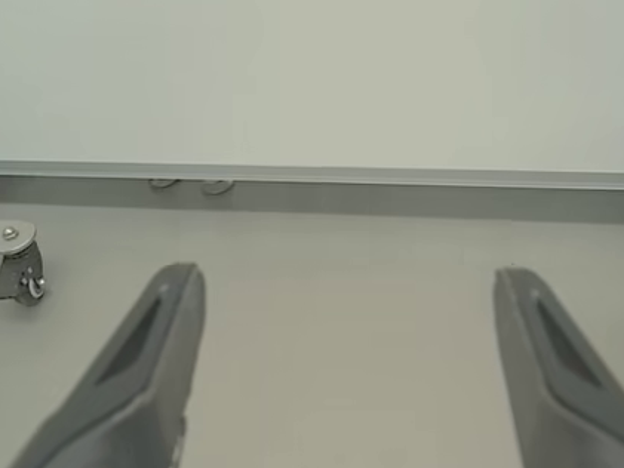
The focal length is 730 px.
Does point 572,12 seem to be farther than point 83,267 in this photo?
No

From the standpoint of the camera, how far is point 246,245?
0.82 m

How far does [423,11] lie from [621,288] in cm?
32.5

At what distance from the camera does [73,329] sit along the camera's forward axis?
29.94 inches

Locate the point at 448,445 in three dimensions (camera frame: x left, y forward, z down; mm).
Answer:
(-114, 592, 175)

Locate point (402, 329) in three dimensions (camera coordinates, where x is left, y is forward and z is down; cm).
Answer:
(-8.9, 69.8, 9.1)

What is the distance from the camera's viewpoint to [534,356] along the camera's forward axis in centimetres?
9.0

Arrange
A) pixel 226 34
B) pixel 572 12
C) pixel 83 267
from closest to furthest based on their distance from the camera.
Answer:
1. pixel 572 12
2. pixel 226 34
3. pixel 83 267

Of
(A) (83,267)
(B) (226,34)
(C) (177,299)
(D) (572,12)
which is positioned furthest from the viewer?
(A) (83,267)

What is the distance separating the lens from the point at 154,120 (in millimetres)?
785

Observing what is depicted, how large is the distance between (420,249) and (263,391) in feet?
0.78

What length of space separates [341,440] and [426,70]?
34.5 cm

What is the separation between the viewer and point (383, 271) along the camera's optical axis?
0.76 m

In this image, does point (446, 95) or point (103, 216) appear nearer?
point (446, 95)

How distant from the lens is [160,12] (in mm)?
699

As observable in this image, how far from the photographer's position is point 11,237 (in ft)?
2.53

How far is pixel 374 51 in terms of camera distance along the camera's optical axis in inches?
26.66

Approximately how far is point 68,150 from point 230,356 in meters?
0.32

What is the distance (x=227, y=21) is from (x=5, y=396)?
0.42m

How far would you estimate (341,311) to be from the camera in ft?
2.38

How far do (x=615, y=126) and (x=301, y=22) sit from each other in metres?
0.31

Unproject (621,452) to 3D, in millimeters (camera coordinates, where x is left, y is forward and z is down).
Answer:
(-33, 74, 23)

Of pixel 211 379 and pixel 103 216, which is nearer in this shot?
pixel 211 379
